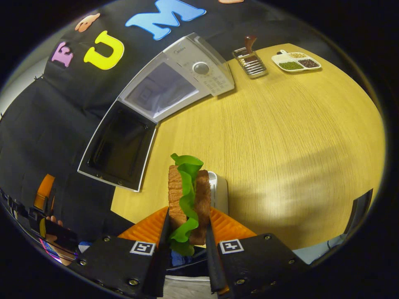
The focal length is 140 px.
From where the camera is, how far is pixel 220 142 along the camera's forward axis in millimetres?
314

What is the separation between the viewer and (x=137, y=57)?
0.518 metres

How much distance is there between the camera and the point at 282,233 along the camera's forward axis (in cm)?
14.0

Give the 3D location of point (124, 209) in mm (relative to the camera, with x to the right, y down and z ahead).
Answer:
(-300, 281, 430)

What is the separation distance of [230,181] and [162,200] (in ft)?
0.678

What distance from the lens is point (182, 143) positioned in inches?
15.81

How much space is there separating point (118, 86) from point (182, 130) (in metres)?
0.689

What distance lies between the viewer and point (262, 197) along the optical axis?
0.196m

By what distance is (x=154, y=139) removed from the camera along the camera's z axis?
0.523m

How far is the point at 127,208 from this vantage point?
42.4cm

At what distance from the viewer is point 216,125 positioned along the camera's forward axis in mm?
351

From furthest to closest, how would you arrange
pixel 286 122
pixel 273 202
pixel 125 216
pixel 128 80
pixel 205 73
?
pixel 128 80, pixel 125 216, pixel 205 73, pixel 286 122, pixel 273 202

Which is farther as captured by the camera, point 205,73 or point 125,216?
point 125,216

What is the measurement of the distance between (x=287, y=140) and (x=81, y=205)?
57.22 inches

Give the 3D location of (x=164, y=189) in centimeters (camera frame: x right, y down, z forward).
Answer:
(-9.9, 12.9, 35.3)

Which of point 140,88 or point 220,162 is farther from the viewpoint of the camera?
point 140,88

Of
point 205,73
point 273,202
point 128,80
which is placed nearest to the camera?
point 273,202

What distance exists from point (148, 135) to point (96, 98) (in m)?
0.712

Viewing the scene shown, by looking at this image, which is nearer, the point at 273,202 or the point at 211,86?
the point at 273,202

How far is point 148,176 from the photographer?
1.403ft

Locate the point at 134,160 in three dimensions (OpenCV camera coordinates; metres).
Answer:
(-0.232, 0.042, 0.429)

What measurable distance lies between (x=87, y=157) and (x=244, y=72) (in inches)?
24.13

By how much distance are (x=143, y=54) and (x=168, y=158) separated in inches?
26.28
